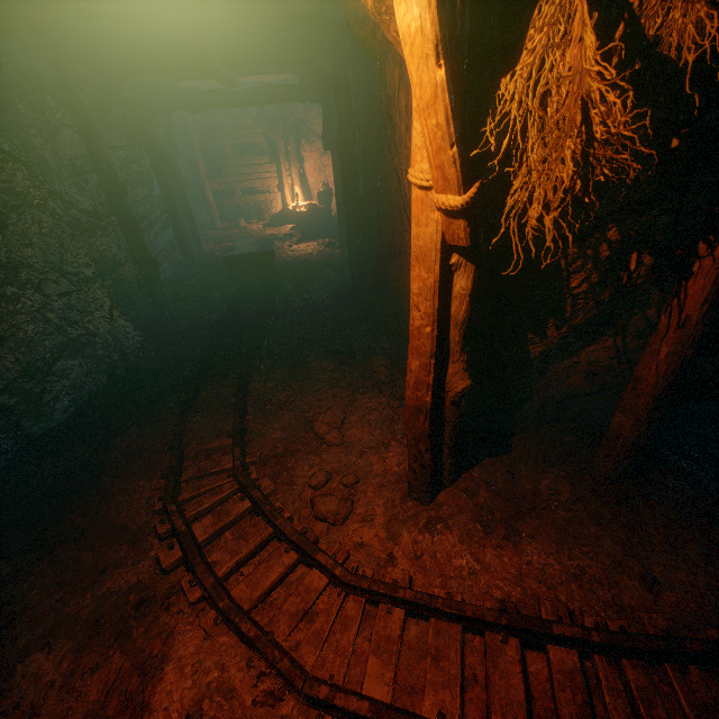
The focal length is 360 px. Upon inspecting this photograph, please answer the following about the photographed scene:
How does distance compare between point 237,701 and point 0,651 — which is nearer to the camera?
point 237,701

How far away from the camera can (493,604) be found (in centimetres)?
278

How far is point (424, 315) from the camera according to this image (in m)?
2.44

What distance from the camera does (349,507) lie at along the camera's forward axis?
3641 mm

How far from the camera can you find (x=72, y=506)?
13.0 feet

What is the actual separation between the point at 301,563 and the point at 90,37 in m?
7.44

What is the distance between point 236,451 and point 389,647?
2494 mm

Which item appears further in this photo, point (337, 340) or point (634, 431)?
point (337, 340)

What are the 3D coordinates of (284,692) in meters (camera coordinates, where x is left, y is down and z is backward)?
(0.50, 2.23, -2.41)

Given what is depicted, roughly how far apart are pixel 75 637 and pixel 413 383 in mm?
3451

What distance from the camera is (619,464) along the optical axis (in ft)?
11.2

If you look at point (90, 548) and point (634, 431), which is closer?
point (634, 431)

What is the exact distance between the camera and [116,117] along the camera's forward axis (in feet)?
24.9

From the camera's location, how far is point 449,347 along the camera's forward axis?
8.83ft

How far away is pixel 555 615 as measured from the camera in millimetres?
2695

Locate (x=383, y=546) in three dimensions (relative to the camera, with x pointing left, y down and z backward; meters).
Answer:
(-0.22, 1.74, -3.34)

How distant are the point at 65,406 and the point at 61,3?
15.8 feet

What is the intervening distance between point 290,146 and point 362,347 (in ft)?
35.3

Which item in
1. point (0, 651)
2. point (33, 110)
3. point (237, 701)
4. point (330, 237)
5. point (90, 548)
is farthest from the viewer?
point (330, 237)

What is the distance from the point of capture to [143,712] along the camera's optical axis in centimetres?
236

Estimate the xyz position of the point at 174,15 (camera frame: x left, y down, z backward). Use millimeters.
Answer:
(2524, -4703, -4910)

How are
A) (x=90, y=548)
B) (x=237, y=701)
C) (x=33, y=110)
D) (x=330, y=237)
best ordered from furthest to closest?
(x=330, y=237) > (x=33, y=110) > (x=90, y=548) > (x=237, y=701)

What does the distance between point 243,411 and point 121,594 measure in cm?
223
